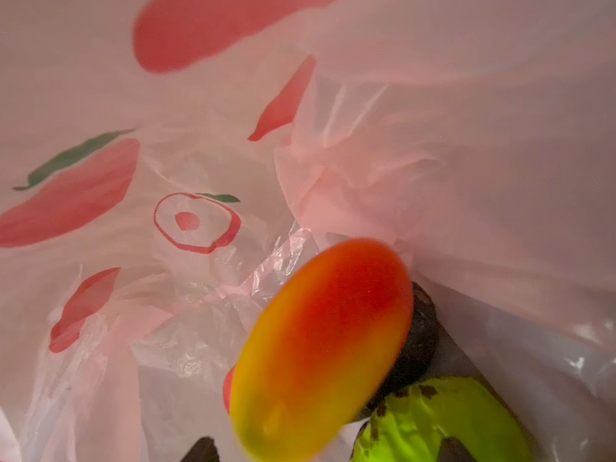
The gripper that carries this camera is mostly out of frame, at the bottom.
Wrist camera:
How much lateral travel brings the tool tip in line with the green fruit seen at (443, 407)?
Right by 4.2cm
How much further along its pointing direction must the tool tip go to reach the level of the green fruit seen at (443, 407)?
Around 2.6cm
